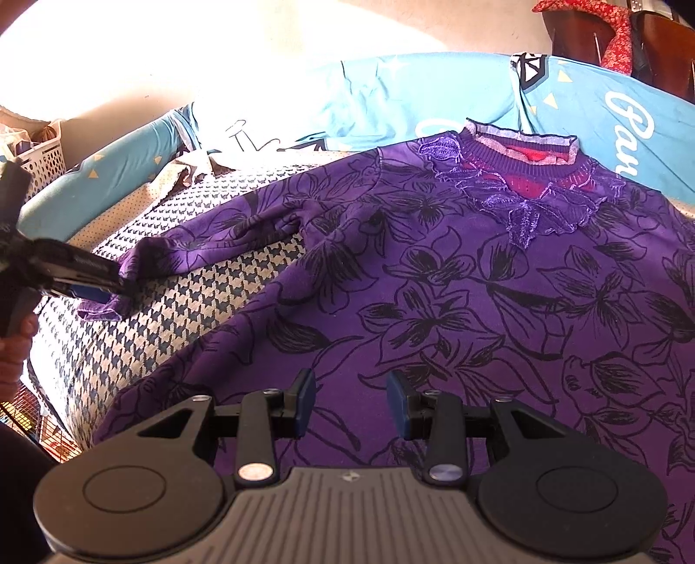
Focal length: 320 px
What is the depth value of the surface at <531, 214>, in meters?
0.286 m
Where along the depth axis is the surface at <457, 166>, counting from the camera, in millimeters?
389 mm
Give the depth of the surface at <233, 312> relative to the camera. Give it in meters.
0.279 m
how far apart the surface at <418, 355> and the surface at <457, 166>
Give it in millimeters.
299 mm
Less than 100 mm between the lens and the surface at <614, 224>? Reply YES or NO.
NO
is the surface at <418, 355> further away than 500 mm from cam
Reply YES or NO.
NO
